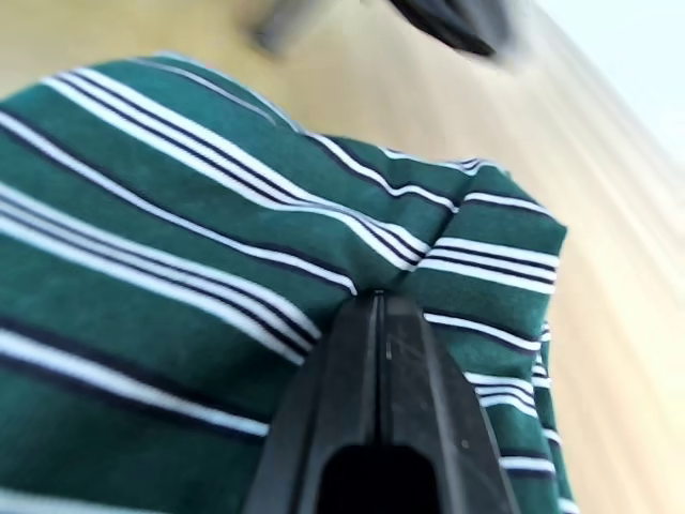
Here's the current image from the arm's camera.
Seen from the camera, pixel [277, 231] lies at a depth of 4 inches.
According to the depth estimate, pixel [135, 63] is 4 inches from the camera.
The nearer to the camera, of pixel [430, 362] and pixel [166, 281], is pixel [430, 362].
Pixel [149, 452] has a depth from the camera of 3 inches.
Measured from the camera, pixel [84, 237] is 3 inches away.
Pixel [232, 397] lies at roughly 3 inches from the camera.
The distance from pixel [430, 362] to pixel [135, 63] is 5 inches.
